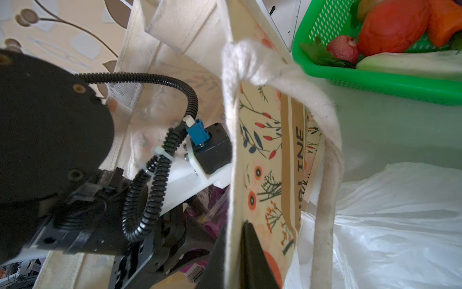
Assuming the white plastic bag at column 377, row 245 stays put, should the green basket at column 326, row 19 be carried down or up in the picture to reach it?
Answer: Down.
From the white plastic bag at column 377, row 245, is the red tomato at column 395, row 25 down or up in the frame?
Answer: Up.
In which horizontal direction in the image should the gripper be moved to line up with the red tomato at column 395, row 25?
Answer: Right.
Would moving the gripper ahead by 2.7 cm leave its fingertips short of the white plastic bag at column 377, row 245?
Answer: Yes.
